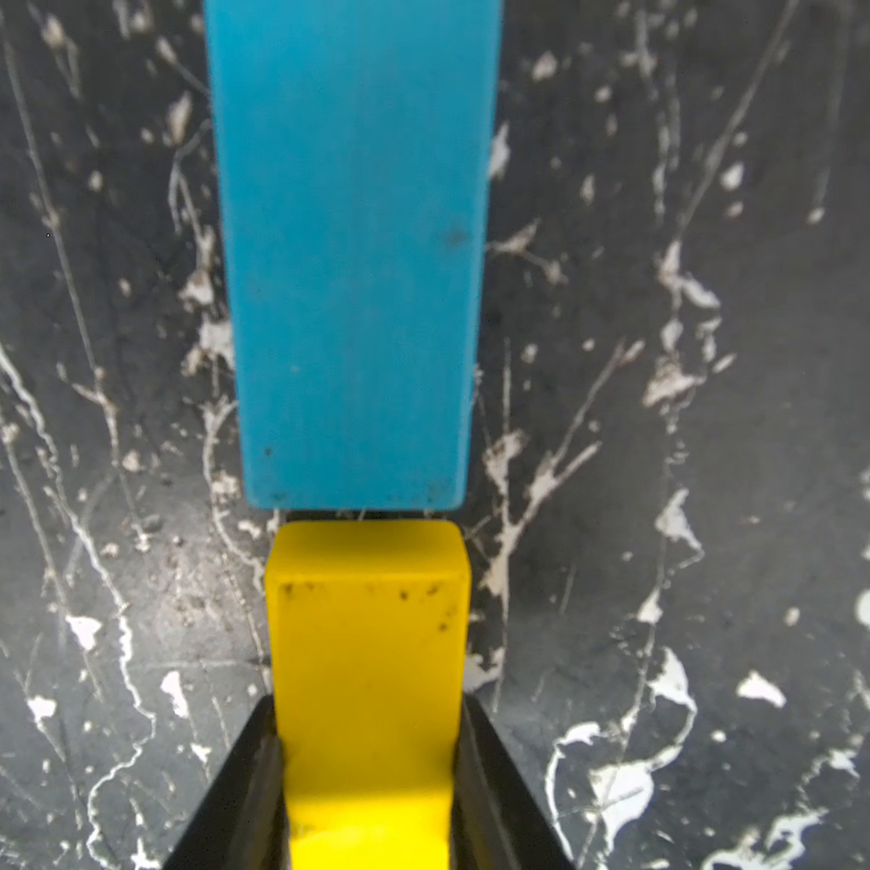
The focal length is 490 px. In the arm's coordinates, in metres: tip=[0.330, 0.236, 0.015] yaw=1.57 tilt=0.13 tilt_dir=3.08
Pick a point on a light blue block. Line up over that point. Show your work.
Light blue block: pixel (333, 357)
Going straight down, the gripper lands at: (379, 718)
Error right in the picture ≈ -0.006 m
Error up in the picture ≈ 0.068 m
Picture right, in the arm's axes = (cos(yaw), sin(yaw)) = (cos(1.57), sin(1.57)) = (0.001, 1.000)
Picture up, in the arm's axes = (-sin(yaw), cos(yaw)) = (-1.000, 0.001)
Move = error right × picture right + error up × picture up = -0.006 × (0.001, 1.000) + 0.068 × (-1.000, 0.001) = (-0.068, -0.006) m
Target = tip + move = (0.330, 0.236) + (-0.068, -0.006) = (0.262, 0.230) m
Length of the move = √((-0.068)² + (-0.006)²) = 0.068 m
Lined up before the move (within 0.02 m)? 0.068 ≥ 0.02, so no
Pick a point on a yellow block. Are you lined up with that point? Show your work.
Yellow block: pixel (367, 584)
Going straight down, the gripper lands at: (379, 718)
Error right in the picture ≈ -0.002 m
Error up in the picture ≈ 0.041 m
Picture right, in the arm's axes = (cos(yaw), sin(yaw)) = (cos(1.57), sin(1.57)) = (0.001, 1.000)
Picture up, in the arm's axes = (-sin(yaw), cos(yaw)) = (-1.000, 0.001)
Move = error right × picture right + error up × picture up = -0.002 × (0.001, 1.000) + 0.041 × (-1.000, 0.001) = (-0.041, -0.002) m
Target = tip + move = (0.330, 0.236) + (-0.041, -0.002) = (0.289, 0.234) m
Length of the move = √((-0.041)² + (-0.002)²) = 0.041 m
Lined up (within 0.02 m)? 0.041 ≥ 0.02, so no
